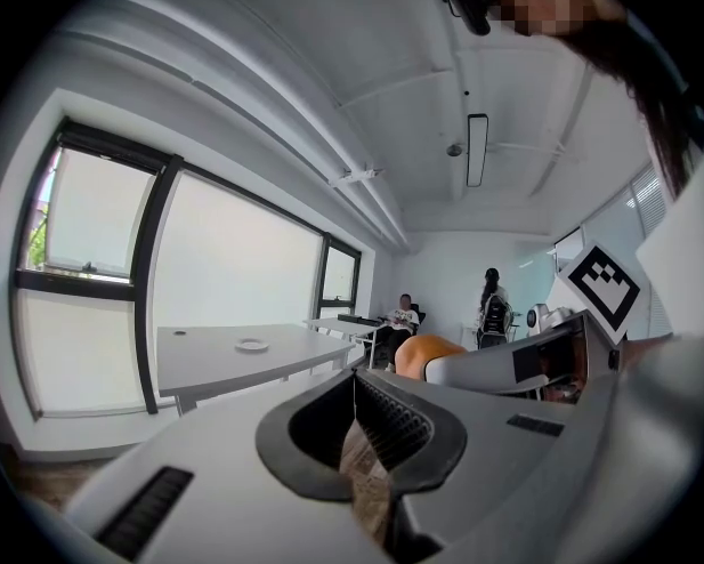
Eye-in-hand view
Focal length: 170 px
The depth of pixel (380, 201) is 1.56 metres.
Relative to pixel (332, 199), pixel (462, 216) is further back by 1.26 metres.
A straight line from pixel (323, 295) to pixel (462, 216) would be 3.03 metres long.
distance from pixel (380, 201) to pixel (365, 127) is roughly 1.36 metres
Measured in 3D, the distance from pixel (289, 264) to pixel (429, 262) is 2.57 metres.
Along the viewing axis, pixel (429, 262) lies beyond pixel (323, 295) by 0.97 metres.
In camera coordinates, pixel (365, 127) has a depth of 1.87 metres.
